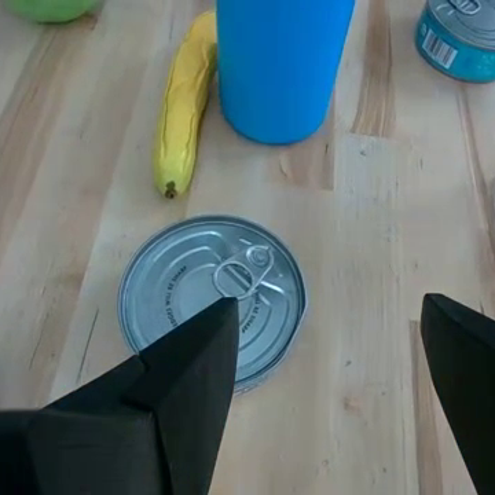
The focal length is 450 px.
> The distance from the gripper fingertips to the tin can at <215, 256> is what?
Around 12 cm
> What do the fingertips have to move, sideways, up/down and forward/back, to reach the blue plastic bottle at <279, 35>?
Left by 2 cm, then up by 7 cm, then forward by 14 cm
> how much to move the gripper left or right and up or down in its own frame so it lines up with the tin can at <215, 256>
Left by 5 cm, then down by 3 cm
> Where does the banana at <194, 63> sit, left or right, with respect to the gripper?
Left
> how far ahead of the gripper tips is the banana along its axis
Around 20 cm
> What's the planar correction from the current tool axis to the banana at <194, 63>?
Left by 7 cm, then up by 6 cm
